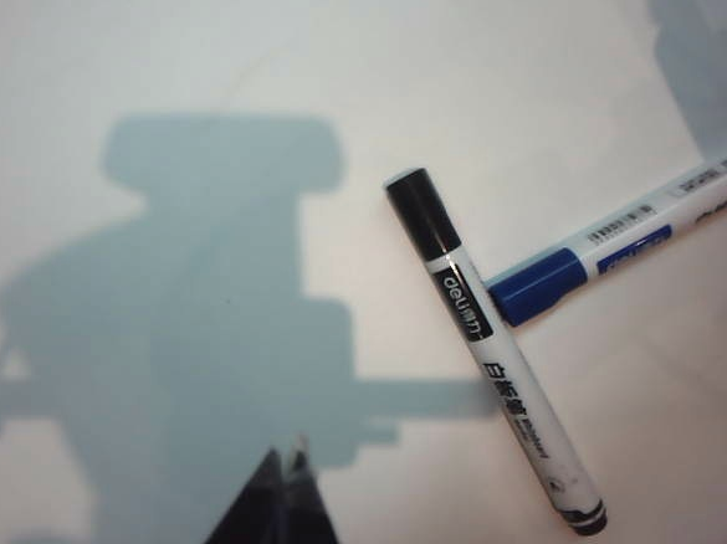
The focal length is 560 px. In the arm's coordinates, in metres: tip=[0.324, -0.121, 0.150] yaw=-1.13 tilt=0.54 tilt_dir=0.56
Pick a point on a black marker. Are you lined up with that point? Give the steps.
Black marker: pixel (484, 359)
Going straight down, the gripper lands at: (335, 356)
Gap right in the image: about 0.052 m
Gap up in the image: about 0.003 m
Image right, in the arm's axes = (cos(yaw), sin(yaw)) = (cos(-1.13), sin(-1.13)) = (0.427, -0.904)
Image up, in the arm's axes = (-sin(yaw), cos(yaw)) = (0.904, 0.427)
Move = gap right * image right + gap up * image up = 0.052 * (0.427, -0.904) + 0.003 * (0.904, 0.427) = (0.025, -0.046) m
Target = tip + move = (0.324, -0.121) + (0.025, -0.046) = (0.349, -0.167) m
Length of the move = sqrt(0.025^2 + (-0.046)^2) = 0.052 m
Lined up (within 0.02 m)? 0.052 >= 0.02, so no
